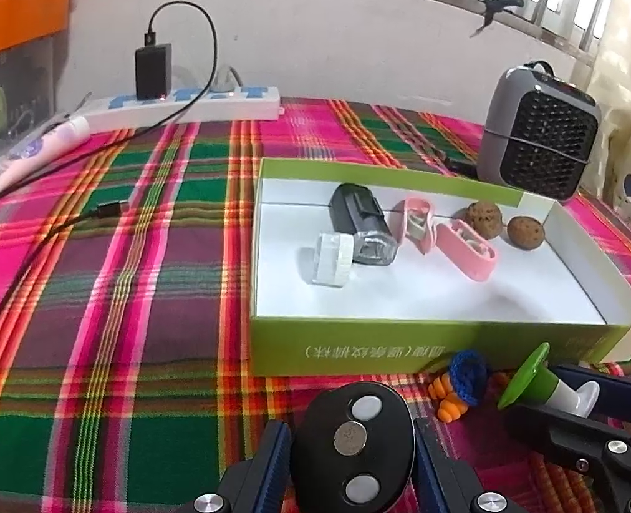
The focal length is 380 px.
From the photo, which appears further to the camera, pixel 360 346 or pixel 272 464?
pixel 360 346

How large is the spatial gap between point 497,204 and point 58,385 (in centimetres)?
30.9

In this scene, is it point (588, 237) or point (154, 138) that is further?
point (154, 138)

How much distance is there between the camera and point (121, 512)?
0.332ft

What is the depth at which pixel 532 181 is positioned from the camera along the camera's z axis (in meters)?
0.319

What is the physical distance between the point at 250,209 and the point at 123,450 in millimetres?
175

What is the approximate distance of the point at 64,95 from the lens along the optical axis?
1.615 feet

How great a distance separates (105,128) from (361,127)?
300mm

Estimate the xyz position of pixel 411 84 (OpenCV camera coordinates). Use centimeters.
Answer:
(15.3, -29.8, 59.3)

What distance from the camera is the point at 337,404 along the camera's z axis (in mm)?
112

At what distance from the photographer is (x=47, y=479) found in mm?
104

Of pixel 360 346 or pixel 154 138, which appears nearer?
pixel 360 346

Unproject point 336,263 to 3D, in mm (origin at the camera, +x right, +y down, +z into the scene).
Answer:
(10, 3, 187)

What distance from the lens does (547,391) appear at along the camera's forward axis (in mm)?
118

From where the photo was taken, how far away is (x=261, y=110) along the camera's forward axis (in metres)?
0.414

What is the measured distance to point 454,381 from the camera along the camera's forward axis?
0.136 meters

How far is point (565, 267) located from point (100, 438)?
320mm

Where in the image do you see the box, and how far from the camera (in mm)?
(429, 347), 149 mm
